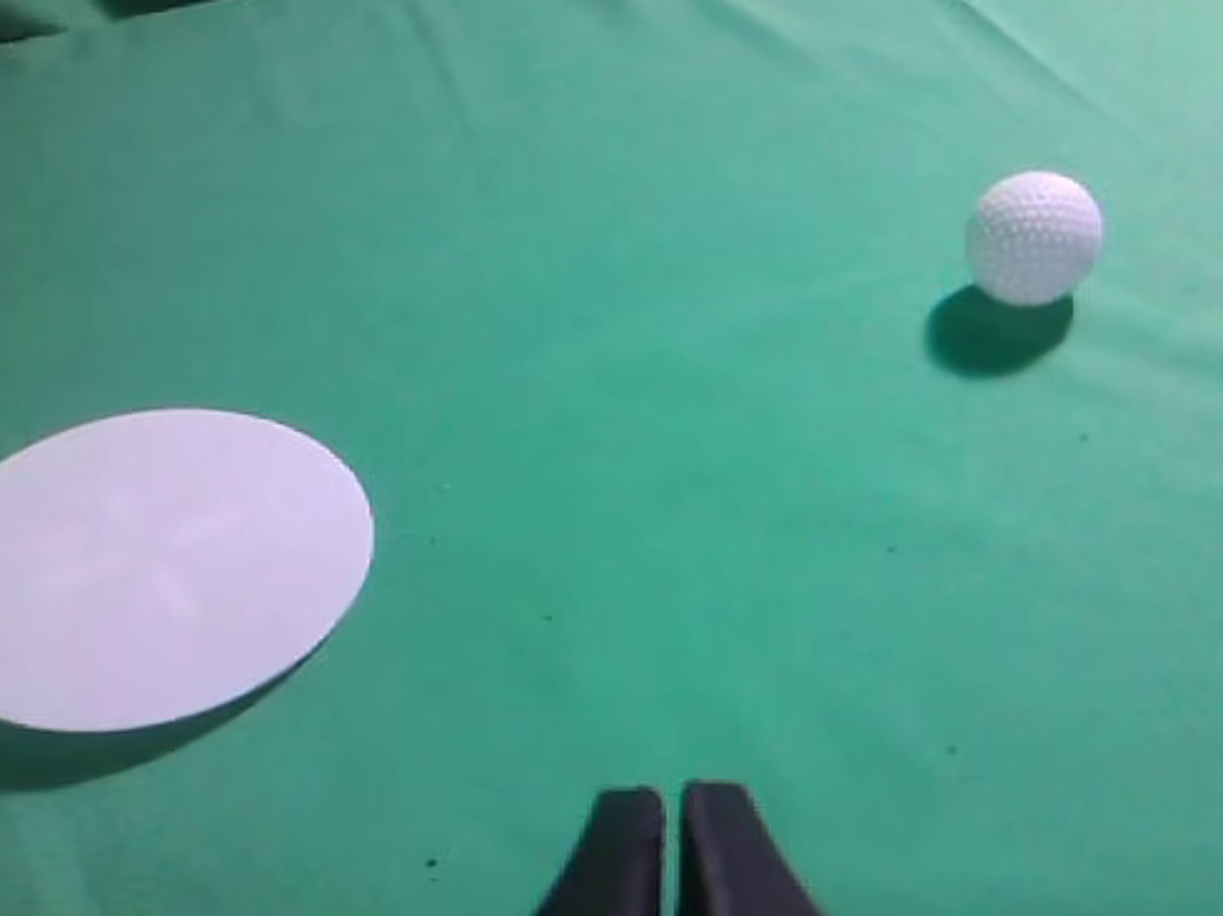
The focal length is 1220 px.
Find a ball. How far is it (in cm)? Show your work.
Pixel: (1037, 240)
Endpoints: (1033, 170), (1033, 305)
Apparent size = 305 - 170 = 135 px
Real size ≈ 3.9 cm
Distance = focal length × real size / apparent size = 1220 × 3.9 / 135 = 35.2 cm
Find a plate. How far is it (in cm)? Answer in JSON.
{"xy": [136, 565], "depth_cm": 33.1}
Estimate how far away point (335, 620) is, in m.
0.317
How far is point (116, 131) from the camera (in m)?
0.530
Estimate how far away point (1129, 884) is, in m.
0.251
